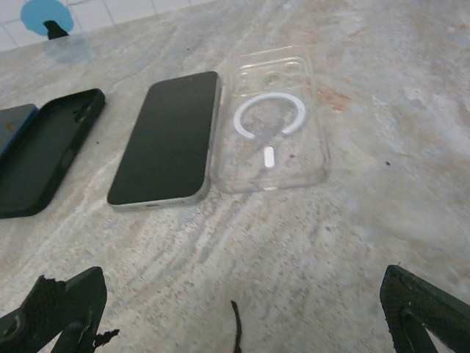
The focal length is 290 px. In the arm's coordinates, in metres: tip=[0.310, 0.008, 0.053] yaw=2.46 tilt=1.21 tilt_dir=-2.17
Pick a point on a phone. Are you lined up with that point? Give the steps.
Phone: pixel (162, 172)
Spot straight below the gripper: (264, 323)
Gap right in the picture ≈ -0.063 m
Gap up in the picture ≈ 0.095 m
Picture right, in the arm's axes = (cos(yaw), sin(yaw)) = (cos(2.46), sin(2.46)) = (-0.777, 0.630)
Picture up, in the arm's axes = (-sin(yaw), cos(yaw)) = (-0.630, -0.777)
Move = gap right · picture right + gap up · picture up = -0.063 · (-0.777, 0.630) + 0.095 · (-0.630, -0.777) = (-0.011, -0.114) m
Target = tip + move = (0.310, 0.008) + (-0.011, -0.114) = (0.299, -0.106) m
Length of the move = √((-0.011)² + (-0.114)²) = 0.115 m
Lined up (within 0.02 m)? 0.115 ≥ 0.02, so no
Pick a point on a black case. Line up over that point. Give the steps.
Black case: pixel (34, 165)
Spot straight below the gripper: (264, 323)
Gap right in the picture ≈ -0.189 m
Gap up in the picture ≈ 0.131 m
Picture right, in the arm's axes = (cos(yaw), sin(yaw)) = (cos(2.46), sin(2.46)) = (-0.777, 0.630)
Picture up, in the arm's axes = (-sin(yaw), cos(yaw)) = (-0.630, -0.777)
Move = gap right · picture right + gap up · picture up = -0.189 · (-0.777, 0.630) + 0.131 · (-0.630, -0.777) = (0.064, -0.221) m
Target = tip + move = (0.310, 0.008) + (0.064, -0.221) = (0.374, -0.213) m
Length of the move = √(0.064² + (-0.221)²) = 0.230 m
Lined up before the move (within 0.02 m)? 0.230 ≥ 0.02, so no
